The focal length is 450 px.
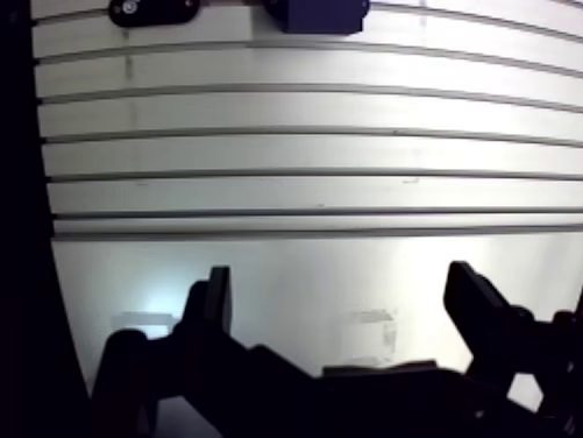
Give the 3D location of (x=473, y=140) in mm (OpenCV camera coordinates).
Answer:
(233, -100, 533)

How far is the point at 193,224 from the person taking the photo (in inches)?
21.27

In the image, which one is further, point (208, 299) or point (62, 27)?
point (62, 27)

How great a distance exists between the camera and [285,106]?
502 mm

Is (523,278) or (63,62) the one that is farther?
(523,278)

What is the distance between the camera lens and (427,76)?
19.75 inches

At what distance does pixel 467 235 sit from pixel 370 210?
142mm

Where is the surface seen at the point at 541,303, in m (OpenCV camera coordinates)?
(0.401, 0.132, 0.624)

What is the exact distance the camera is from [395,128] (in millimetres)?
522

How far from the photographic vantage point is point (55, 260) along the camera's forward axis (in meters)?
0.533

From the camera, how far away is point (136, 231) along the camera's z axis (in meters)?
0.537

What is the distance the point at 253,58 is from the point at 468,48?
10.38 inches

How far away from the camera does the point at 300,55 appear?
0.483 metres

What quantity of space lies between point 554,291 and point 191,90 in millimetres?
603

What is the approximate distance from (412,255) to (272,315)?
0.200 m

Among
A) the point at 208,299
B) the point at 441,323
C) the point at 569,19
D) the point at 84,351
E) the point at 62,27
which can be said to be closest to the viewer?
the point at 208,299

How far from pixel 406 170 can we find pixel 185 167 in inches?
10.62

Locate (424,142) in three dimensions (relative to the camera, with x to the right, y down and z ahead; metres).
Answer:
(0.164, -0.094, 0.529)

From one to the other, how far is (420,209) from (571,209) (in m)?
0.262

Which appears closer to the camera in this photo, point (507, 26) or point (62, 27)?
point (62, 27)

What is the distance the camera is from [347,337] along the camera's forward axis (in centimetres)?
60.6

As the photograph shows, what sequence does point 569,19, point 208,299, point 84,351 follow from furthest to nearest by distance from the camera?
point 84,351, point 569,19, point 208,299

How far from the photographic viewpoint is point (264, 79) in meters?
0.489
